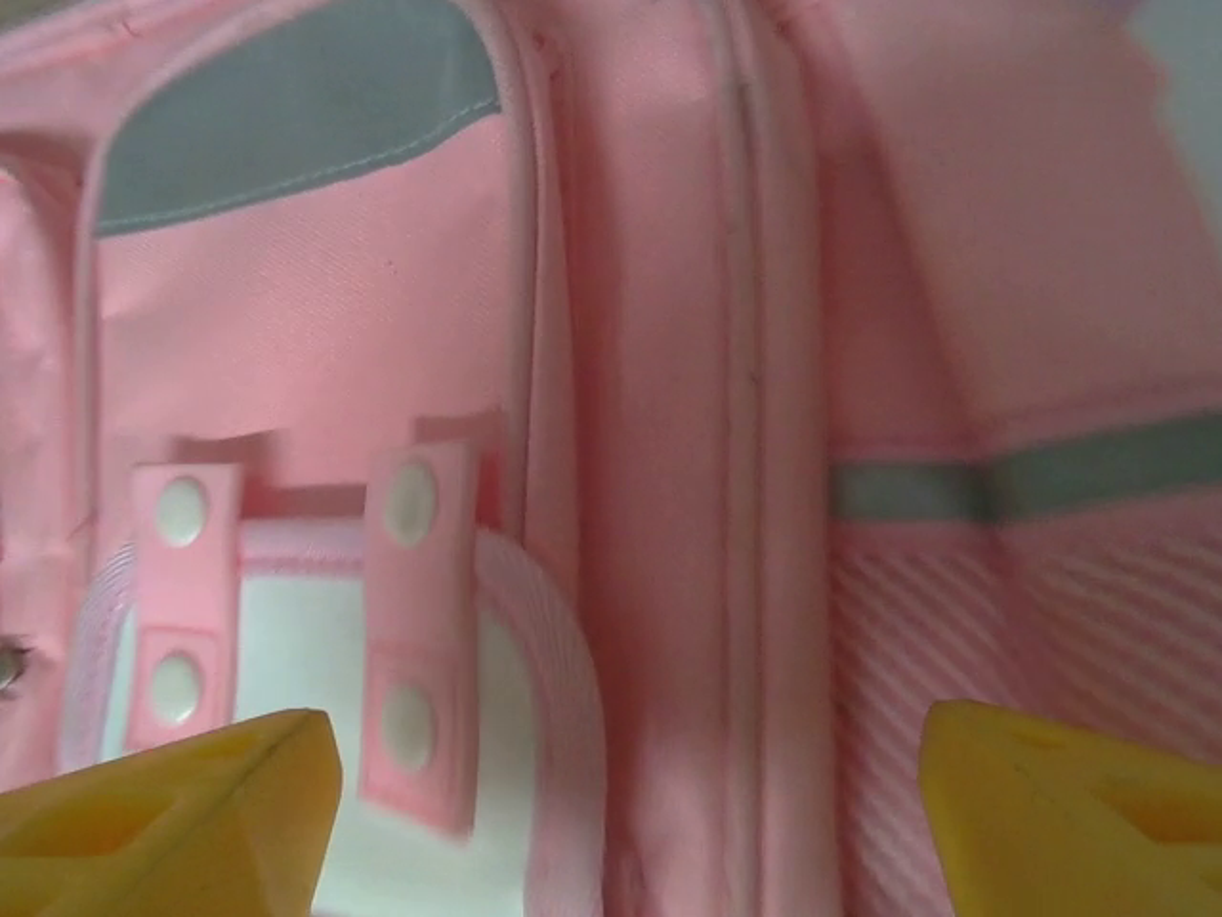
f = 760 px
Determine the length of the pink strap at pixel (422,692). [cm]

5.6

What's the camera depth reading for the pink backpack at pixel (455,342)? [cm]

12.5

